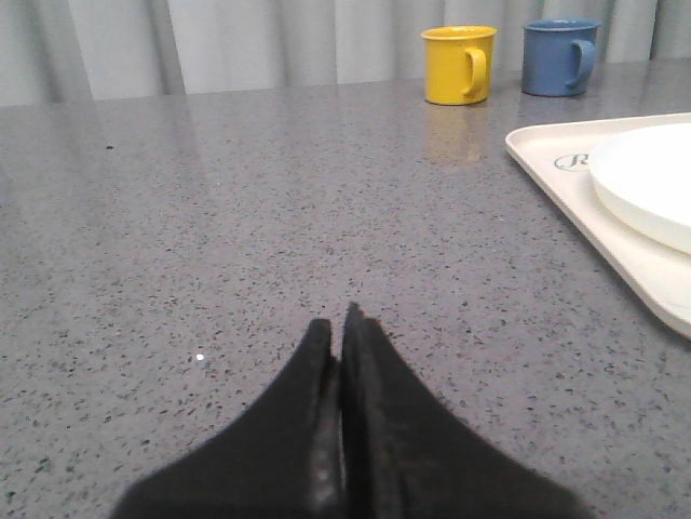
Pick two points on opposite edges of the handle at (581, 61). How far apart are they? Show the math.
Actual size ≈ 4.2 cm
Opposite edges: (578, 84), (584, 41)
Size in pixels = √((584 − 578)² + (84 − 41)²) = 43 px
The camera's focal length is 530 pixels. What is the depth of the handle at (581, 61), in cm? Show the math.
Depth = focal length × actual size / size in pixels = 530 × 4.2 / 43 = 51.8 cm
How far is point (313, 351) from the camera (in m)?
0.103
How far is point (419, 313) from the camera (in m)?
0.241
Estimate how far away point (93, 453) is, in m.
0.184
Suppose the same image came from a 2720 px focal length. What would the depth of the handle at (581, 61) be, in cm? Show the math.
Depth = focal length × actual size / size in pixels = 2720 × 4.2 / 43 = 265.7 cm
